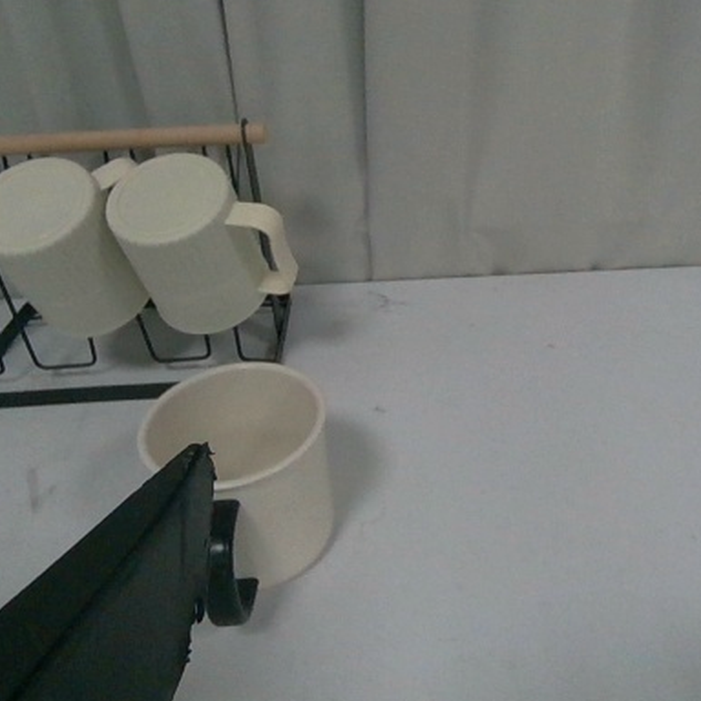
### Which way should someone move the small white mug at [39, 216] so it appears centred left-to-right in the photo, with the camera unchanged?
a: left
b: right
b

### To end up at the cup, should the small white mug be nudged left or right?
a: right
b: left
a

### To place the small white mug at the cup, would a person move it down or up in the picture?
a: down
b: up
a

